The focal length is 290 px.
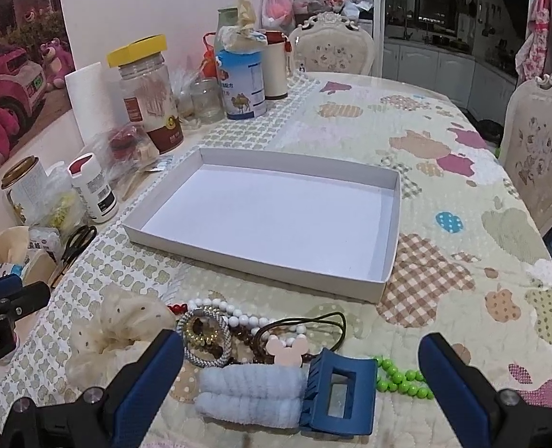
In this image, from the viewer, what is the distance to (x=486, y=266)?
0.285 meters

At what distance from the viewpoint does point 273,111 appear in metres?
0.687

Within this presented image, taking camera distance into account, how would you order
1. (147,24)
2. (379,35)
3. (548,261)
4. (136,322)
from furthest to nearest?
(379,35) > (147,24) > (548,261) > (136,322)

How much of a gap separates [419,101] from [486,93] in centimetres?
239.7

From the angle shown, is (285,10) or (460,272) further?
(285,10)

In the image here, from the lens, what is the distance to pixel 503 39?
2038 mm

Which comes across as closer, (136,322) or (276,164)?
(136,322)

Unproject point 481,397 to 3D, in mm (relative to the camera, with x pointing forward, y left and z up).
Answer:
(56, -58, -48)

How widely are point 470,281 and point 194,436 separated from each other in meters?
0.323

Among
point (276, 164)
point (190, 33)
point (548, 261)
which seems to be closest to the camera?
point (548, 261)

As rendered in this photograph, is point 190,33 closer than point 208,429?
No

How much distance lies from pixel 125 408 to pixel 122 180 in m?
0.507

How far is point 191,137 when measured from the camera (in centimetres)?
62.7

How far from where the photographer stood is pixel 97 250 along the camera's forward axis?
36.9cm

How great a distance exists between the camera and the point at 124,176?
0.490 meters

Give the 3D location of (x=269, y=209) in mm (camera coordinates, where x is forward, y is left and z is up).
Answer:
(392, 8, 19)

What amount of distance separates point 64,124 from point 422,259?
66.7 centimetres

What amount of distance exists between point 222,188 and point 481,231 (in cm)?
38.5

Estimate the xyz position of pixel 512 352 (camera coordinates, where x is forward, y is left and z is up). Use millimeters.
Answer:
(200, -237, -124)

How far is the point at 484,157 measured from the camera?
47.7cm

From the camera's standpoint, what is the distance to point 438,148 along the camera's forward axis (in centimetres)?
50.5

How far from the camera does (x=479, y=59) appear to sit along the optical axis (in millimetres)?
2204

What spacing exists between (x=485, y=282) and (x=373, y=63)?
1.526 metres
